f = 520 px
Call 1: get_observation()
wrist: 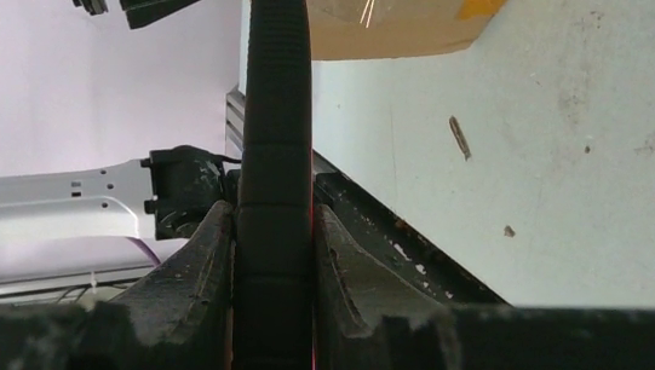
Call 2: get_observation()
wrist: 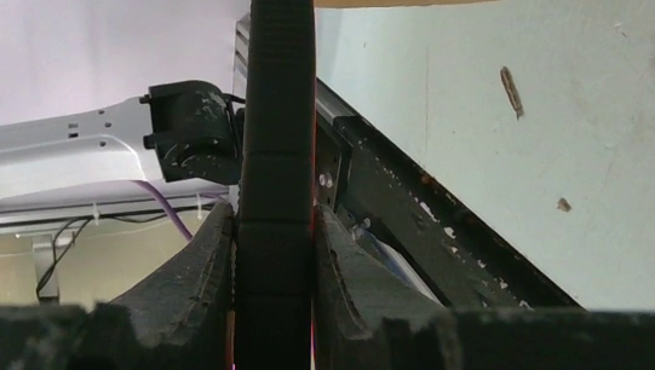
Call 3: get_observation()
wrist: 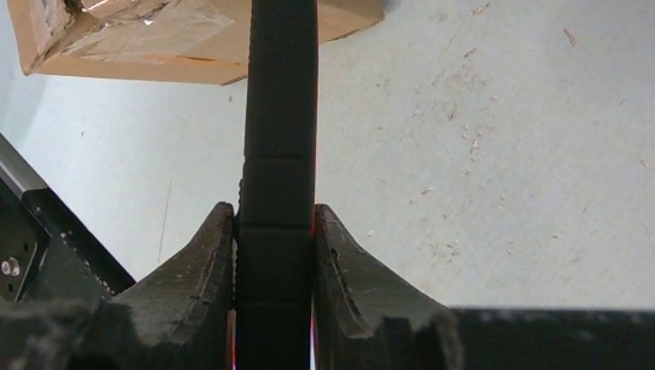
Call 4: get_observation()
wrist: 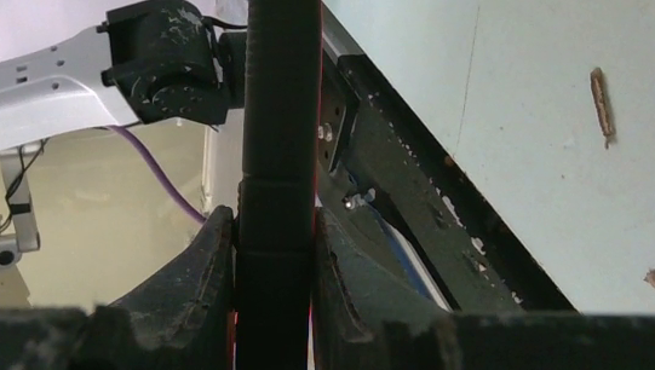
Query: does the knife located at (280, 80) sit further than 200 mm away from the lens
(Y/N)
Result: N.
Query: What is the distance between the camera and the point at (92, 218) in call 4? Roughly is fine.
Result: About 981 mm.
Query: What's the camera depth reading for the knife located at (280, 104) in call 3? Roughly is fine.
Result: About 116 mm.
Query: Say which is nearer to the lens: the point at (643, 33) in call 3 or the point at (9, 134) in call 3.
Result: The point at (643, 33) in call 3.
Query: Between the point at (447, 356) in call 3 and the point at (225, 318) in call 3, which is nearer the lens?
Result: The point at (447, 356) in call 3.
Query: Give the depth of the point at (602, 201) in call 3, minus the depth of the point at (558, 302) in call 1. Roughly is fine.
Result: -42 mm.
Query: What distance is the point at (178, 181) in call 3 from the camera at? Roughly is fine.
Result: About 302 mm.
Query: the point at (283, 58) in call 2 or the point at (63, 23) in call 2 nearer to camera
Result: The point at (283, 58) in call 2.
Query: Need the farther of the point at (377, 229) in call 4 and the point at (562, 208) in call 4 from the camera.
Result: The point at (377, 229) in call 4.
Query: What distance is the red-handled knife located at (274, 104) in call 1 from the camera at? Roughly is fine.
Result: About 120 mm.
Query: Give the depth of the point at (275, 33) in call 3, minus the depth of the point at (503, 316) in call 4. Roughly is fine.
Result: 82 mm.
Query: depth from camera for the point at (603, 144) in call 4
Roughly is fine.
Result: About 195 mm.
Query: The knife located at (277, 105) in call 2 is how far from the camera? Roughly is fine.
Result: About 119 mm.
